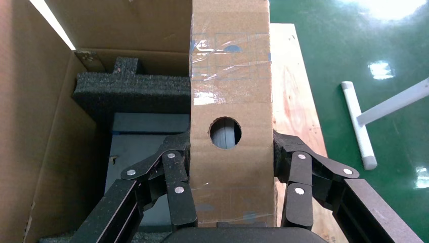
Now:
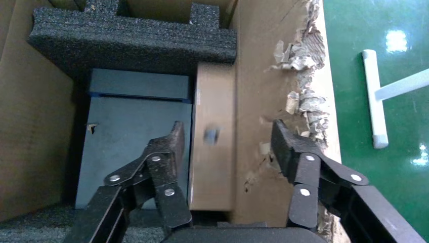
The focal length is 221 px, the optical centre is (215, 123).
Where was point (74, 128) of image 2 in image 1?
[96, 162]
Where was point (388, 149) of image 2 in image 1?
[378, 170]
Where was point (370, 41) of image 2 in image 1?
[346, 74]
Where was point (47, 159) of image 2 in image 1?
[77, 187]
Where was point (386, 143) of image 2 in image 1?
[375, 164]
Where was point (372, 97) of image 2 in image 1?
[355, 122]
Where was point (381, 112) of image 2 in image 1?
[366, 135]
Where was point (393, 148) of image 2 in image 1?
[383, 168]
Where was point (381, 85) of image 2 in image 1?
[362, 111]
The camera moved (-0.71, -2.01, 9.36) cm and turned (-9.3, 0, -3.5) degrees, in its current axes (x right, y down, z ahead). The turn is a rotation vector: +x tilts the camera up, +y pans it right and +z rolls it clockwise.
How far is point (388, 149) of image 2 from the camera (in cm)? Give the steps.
In image 1: (378, 170)
Lens distortion: small
Without the rotation = (378, 170) rotated by (9.3, 0, 3.5) degrees = (372, 143)
Parallax in x = 372 - 388 = -16 px
Pixels from centre = 372 - 215 = 157 px
Depth = (focal length * move right - pixels from centre * move ahead) / parallax = (221 * (-0.71) - 157 * 9.36) / (-16) = (-156.91 - 1469.52) / (-16) = -1626.43 / (-16) = 101.7 cm
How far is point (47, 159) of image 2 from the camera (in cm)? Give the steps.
In image 1: (77, 187)
Lens distortion: small
Without the rotation = (77, 187) rotated by (9.3, 0, 3.5) degrees = (79, 141)
Parallax in x = 79 - 47 = 32 px
Pixels from centre = 79 - 215 = -136 px
Depth = (focal length * move right - pixels from centre * move ahead) / parallax = (221 * (-0.71) - (-136) * 9.36) / 32 = (-156.91 - (-1272.96)) / 32 = 1116.05 / 32 = 34.9 cm
